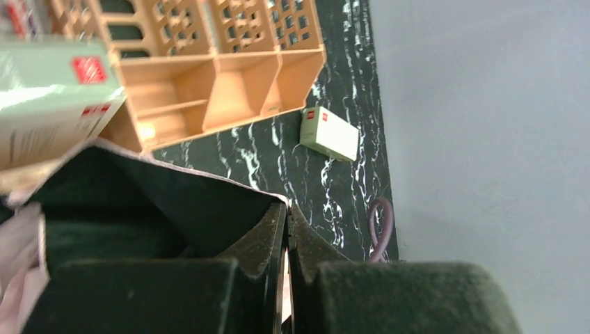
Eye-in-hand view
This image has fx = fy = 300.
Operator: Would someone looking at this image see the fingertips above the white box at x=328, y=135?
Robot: No.
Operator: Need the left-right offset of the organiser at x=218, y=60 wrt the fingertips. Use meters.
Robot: Estimate: 0.058 meters to the left.
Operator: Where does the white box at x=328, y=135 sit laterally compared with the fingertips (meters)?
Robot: I'd say 0.061 meters to the right.
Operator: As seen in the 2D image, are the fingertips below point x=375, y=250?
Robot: No.
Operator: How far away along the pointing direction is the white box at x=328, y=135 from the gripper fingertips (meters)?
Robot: About 0.250 meters, forward only.
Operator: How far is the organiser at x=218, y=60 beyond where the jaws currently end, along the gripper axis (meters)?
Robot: 0.149 meters along the approach axis.
